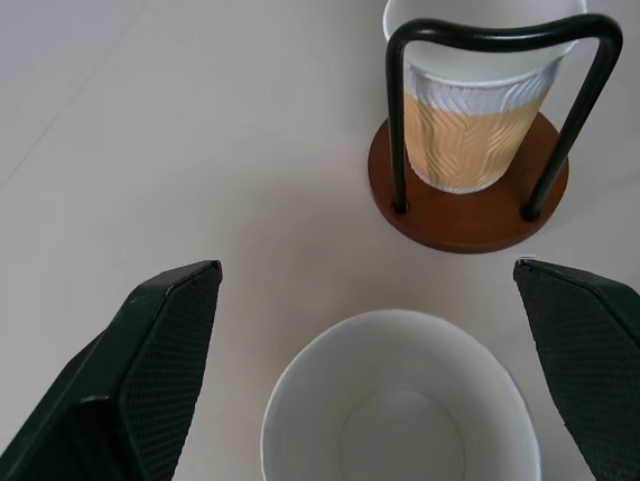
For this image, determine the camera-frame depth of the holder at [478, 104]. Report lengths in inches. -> Close to 6.5 inches.
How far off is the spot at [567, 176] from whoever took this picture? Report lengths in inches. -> I'd estimate 9.1 inches.
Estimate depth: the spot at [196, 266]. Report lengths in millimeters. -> 96 millimeters, roughly.
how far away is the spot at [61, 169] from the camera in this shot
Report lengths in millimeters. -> That's 291 millimeters.
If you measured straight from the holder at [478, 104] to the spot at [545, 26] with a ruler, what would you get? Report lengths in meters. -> About 0.044 meters apart.
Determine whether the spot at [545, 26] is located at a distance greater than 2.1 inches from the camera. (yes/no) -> Yes.
